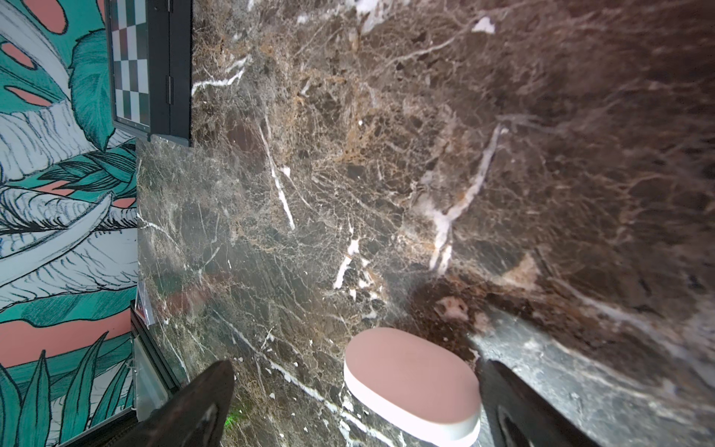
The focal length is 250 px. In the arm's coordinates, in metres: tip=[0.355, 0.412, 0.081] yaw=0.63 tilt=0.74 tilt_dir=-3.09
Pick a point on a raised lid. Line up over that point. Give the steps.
Raised lid: pixel (410, 379)
Where the gripper would land: (386, 345)
Error right in the picture ~ 0.014 m
Error up in the picture ~ -0.006 m
Picture right, in the arm's axes = (cos(yaw), sin(yaw)) = (cos(0.63), sin(0.63)) = (0.808, 0.589)
Picture up, in the arm's axes = (-sin(yaw), cos(yaw)) = (-0.589, 0.808)
Move = error right * picture right + error up * picture up = 0.014 * (0.808, 0.589) + (-0.006) * (-0.589, 0.808) = (0.015, 0.003) m
Goal = tip + move = (0.355, 0.412) + (0.015, 0.003) = (0.370, 0.415) m
Length of the move = sqrt(0.015**2 + 0.003**2) = 0.015 m
Lined up before moving (within 0.02 m)? 0.015 < 0.02, so yes
